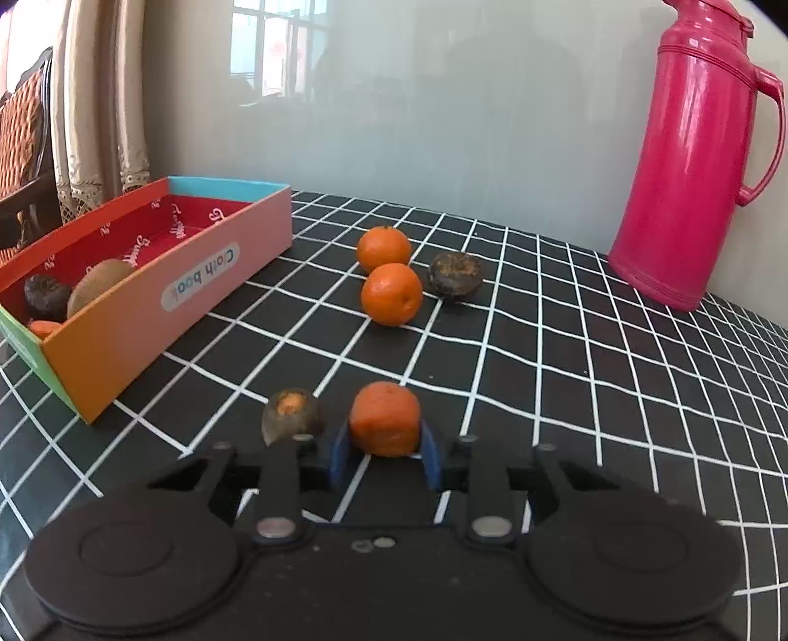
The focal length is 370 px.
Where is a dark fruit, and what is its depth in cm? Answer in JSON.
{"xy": [455, 272], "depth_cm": 26.7}
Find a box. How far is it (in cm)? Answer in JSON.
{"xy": [192, 239], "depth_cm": 19.8}
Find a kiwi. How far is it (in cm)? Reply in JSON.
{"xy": [291, 412], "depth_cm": 13.6}
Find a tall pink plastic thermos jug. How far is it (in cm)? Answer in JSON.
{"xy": [666, 194], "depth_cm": 27.8}
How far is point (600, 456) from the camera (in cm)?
16.8
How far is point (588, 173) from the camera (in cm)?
37.7
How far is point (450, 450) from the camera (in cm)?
10.0
